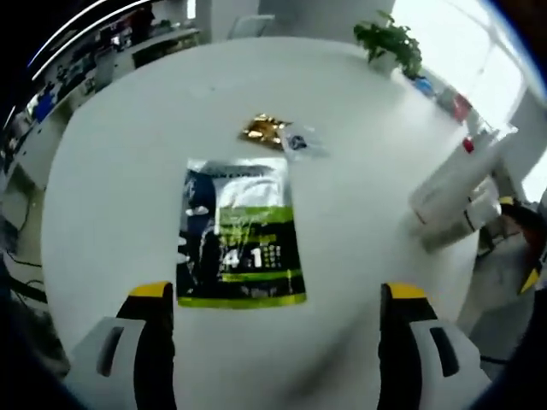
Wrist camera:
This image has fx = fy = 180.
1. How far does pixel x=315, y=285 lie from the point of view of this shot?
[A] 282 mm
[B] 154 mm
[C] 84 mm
B
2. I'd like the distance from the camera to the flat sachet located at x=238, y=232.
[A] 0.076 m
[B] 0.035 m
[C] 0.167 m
C
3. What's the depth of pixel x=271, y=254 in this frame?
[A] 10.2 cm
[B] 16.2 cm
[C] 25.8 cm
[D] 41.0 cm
B
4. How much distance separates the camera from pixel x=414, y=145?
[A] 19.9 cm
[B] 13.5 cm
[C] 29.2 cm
C
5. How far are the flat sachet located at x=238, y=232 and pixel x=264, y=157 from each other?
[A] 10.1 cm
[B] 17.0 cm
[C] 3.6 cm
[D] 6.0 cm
A
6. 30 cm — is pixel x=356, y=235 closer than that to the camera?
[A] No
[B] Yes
B
